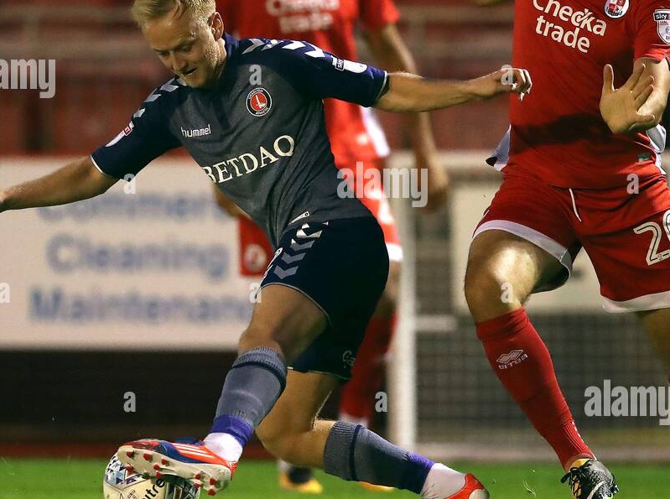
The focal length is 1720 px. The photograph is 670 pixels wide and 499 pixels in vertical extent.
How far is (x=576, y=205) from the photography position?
5.41 m

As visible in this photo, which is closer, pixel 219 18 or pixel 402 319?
pixel 219 18

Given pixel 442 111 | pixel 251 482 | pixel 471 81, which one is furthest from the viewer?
pixel 442 111

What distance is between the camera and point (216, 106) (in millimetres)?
5225

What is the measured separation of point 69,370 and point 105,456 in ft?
1.86

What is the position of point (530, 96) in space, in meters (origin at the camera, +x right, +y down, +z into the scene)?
(0.63, -0.49, 5.52)

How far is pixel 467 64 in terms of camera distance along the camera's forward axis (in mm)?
10474

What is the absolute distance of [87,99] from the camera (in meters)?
10.4

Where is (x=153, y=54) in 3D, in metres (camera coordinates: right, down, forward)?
(-1.10, -1.18, 10.41)

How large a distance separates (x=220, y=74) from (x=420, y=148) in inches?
83.7

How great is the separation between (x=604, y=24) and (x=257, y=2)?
214cm

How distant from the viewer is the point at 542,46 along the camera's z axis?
5.46 meters

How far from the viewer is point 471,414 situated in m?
8.73

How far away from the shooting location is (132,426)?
8.99 m

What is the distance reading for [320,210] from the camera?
5182 mm

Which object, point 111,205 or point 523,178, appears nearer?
point 523,178

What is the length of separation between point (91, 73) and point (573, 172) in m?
5.49

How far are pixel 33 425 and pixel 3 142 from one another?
2.16m

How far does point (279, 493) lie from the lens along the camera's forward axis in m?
7.21

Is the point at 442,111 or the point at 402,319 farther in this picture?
the point at 442,111

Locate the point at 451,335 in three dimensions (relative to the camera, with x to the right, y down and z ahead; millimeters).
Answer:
(598, 439, 8807)

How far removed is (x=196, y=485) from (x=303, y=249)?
2.86 feet

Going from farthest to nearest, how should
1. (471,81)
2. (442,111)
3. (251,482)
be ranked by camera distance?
(442,111), (251,482), (471,81)
